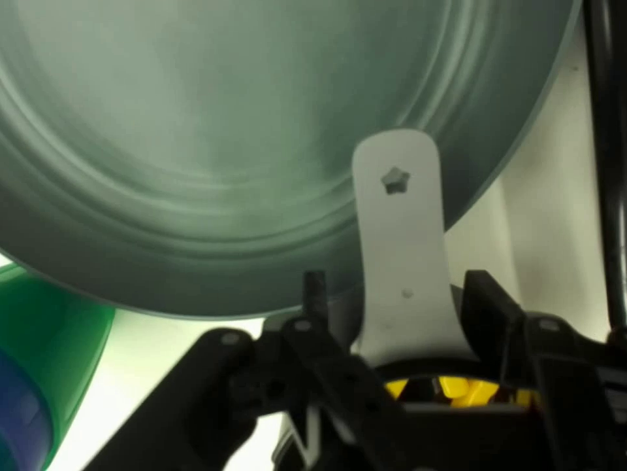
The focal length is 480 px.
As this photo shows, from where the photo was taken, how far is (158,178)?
21.1cm

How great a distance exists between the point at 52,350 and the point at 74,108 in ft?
0.325

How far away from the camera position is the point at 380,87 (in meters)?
0.191

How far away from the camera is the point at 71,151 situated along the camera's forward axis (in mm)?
203

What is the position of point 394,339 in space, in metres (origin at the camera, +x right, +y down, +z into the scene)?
(0.025, 0.032, 0.149)

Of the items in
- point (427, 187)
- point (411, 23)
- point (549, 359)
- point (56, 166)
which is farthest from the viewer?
point (56, 166)

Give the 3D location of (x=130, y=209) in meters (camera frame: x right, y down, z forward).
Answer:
(-0.081, -0.012, 0.211)

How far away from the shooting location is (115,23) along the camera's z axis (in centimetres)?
18.7

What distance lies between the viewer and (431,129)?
0.611 feet

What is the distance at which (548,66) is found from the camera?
0.153m

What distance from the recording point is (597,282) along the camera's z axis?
22.0 centimetres

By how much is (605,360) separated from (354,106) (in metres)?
0.125

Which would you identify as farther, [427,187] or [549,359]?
[427,187]

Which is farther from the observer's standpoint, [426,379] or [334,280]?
[334,280]

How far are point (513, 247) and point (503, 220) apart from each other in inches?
0.55

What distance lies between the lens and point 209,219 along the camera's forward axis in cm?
21.6

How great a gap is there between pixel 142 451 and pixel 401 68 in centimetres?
15.9

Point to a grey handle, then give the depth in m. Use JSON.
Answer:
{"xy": [403, 243], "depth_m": 0.143}
